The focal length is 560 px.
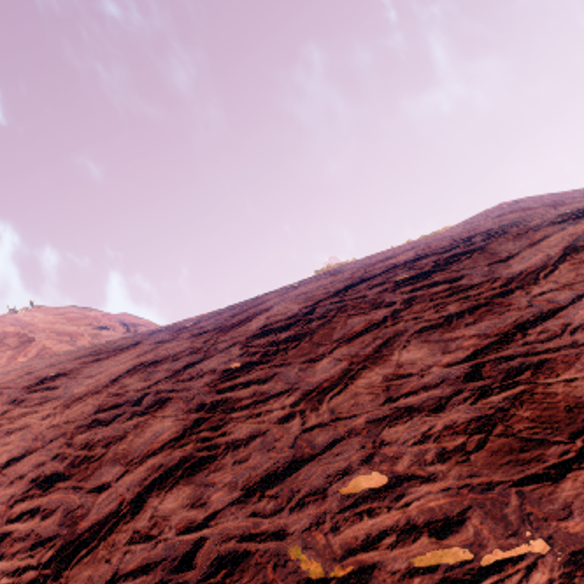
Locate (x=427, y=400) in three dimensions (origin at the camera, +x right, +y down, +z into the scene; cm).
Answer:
(121, 103, 512)

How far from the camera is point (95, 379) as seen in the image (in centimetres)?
977

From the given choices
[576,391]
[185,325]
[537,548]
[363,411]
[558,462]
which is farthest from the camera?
[185,325]

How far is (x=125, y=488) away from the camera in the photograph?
19.2 feet

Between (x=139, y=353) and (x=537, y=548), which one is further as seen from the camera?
(x=139, y=353)

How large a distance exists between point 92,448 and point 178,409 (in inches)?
50.7

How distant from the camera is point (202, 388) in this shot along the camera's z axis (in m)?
7.65

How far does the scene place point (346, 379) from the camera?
6.27m

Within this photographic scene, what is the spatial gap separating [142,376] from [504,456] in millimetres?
6582

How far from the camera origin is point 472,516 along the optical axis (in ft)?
11.0

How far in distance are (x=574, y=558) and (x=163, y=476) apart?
13.8ft

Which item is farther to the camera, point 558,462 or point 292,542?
point 292,542

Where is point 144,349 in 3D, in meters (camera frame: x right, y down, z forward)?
(-2.90, 1.18, 10.68)

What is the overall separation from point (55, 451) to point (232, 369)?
279 cm

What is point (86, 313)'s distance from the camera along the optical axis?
3226 cm

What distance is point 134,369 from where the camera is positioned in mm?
9631

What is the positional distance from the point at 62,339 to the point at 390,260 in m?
20.3

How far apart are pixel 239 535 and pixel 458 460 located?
1786 millimetres

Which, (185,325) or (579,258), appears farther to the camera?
(185,325)

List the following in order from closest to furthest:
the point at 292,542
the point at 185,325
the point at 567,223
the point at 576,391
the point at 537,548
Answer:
the point at 537,548
the point at 292,542
the point at 576,391
the point at 567,223
the point at 185,325

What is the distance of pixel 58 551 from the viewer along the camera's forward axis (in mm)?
5174

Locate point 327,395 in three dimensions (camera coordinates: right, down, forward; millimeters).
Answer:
(363, 1170, 6077)

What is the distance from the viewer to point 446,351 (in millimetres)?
6029
